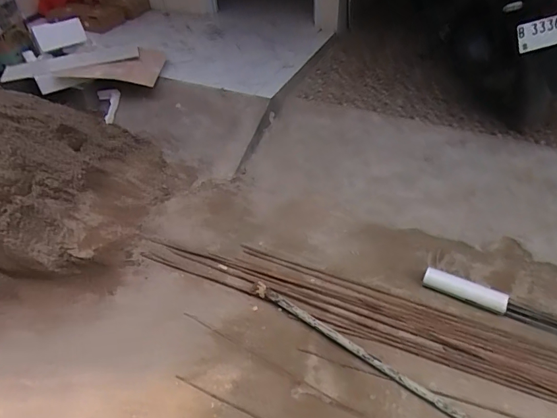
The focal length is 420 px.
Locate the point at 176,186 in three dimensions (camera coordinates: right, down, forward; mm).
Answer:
(-583, -126, 2422)

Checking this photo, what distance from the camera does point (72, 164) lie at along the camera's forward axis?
6.956ft

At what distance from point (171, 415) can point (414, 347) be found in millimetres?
892

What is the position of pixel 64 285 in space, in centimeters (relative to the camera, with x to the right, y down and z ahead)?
(-94.6, 34.0, 188.0)

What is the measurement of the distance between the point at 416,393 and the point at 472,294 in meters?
0.495

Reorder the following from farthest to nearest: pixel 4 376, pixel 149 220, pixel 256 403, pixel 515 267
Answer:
pixel 149 220
pixel 515 267
pixel 4 376
pixel 256 403

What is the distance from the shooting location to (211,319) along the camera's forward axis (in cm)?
170.6

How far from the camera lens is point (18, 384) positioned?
1543 mm

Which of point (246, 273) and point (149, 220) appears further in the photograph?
point (149, 220)

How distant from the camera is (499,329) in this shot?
161.1cm

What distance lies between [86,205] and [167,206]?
0.388m

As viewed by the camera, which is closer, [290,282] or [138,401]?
[138,401]

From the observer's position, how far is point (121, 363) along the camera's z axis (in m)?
1.641

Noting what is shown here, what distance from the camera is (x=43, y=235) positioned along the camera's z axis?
1.943 metres

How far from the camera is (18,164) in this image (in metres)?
1.972

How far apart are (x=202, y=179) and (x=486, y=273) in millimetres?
1485

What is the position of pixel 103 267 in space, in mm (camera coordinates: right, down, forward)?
(-793, 265, 1927)

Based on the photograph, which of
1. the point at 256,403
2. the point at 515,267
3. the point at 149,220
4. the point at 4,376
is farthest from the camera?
the point at 149,220

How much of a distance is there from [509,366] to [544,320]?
289 mm

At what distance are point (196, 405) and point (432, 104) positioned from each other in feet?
7.274

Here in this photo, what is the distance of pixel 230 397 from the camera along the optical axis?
57.74 inches

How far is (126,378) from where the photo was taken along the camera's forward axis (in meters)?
1.582

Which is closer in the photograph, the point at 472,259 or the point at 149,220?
the point at 472,259
